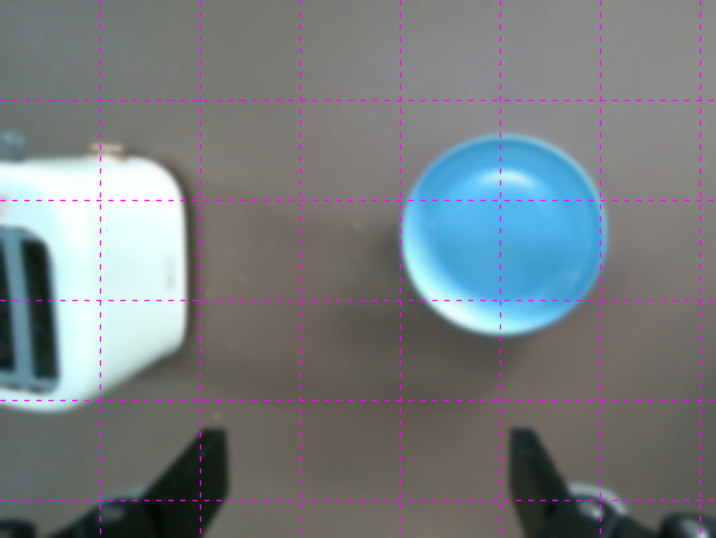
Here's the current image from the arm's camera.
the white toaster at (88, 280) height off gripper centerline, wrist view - Up by 21 mm
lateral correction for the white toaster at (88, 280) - Left
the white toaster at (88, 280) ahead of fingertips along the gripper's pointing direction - 243 mm
